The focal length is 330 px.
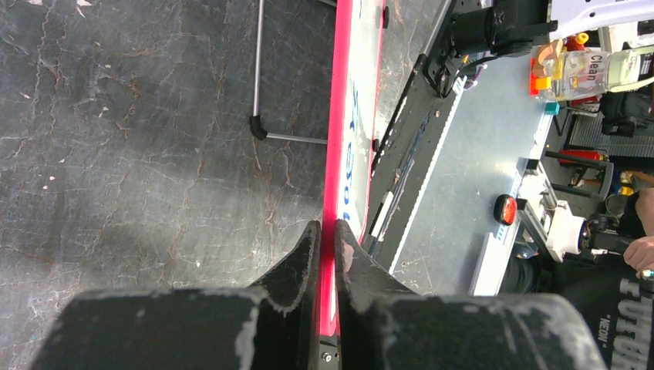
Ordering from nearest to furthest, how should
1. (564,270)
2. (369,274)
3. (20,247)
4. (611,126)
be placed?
(369,274) < (20,247) < (564,270) < (611,126)

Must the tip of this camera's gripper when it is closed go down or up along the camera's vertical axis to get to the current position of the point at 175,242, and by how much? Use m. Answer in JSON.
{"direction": "down", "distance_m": 0.031}

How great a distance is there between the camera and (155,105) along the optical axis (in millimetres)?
269

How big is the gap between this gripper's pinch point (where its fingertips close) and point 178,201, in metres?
0.19

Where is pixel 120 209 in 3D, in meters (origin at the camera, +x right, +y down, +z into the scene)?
(-0.167, 0.018, 0.262)

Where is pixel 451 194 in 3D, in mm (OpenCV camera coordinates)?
(218, 15, 607)

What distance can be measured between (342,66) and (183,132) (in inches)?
8.01

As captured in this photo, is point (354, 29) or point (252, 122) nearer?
point (354, 29)

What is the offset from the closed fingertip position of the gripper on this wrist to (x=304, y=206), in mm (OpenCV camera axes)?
(-30, 5, 235)

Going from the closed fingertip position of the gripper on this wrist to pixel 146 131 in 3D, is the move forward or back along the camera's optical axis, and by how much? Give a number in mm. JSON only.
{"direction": "forward", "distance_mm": 118}

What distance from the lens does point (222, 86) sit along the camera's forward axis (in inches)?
11.97

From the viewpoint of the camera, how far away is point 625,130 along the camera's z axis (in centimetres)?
317.0

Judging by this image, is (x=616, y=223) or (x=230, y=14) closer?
(x=230, y=14)

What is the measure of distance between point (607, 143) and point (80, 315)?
4.36 meters

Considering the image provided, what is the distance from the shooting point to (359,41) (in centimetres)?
15.7

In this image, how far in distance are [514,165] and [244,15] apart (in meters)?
0.72

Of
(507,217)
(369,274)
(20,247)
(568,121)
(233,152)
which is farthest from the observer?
(568,121)

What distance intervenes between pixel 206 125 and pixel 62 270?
0.15m

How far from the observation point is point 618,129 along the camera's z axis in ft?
10.52

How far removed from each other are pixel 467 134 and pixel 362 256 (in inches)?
22.94

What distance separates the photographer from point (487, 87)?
25.58 inches

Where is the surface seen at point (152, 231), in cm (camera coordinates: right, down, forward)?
(-15.1, 3.8, 27.9)

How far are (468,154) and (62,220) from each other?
1.988 ft

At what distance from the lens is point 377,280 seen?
8.4cm

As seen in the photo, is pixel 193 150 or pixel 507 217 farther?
pixel 507 217

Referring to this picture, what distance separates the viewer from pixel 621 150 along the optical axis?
10.610ft

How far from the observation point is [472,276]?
0.71 m
